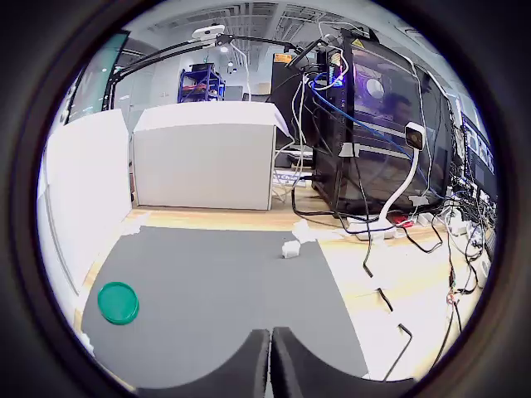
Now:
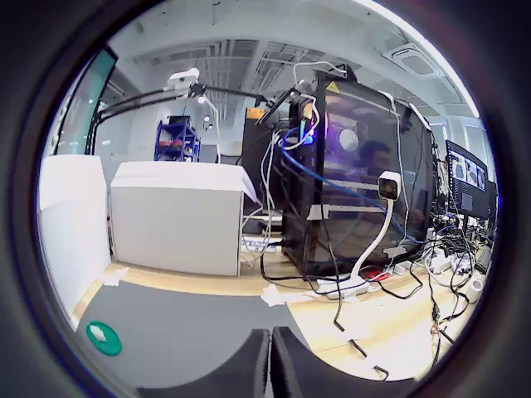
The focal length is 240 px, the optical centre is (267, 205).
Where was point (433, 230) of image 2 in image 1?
[452, 189]
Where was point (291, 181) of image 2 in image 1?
[321, 119]
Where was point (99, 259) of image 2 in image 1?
[118, 209]
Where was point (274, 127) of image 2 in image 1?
[303, 70]
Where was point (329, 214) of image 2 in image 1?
[360, 153]
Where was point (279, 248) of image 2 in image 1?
[309, 182]
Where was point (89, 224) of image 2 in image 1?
[108, 174]
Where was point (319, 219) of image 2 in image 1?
[350, 156]
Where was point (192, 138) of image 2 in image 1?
[216, 81]
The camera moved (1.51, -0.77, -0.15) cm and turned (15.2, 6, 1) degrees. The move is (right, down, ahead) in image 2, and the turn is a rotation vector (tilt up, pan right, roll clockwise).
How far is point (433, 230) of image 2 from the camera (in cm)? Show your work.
Same point in image 1: (452, 189)
Lens distortion: too large to triangulate
Estimated depth ≈ 68.6 cm
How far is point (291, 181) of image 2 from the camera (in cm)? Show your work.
Same point in image 1: (321, 119)
Lens distortion: too large to triangulate
Estimated depth ≈ 59.4 cm
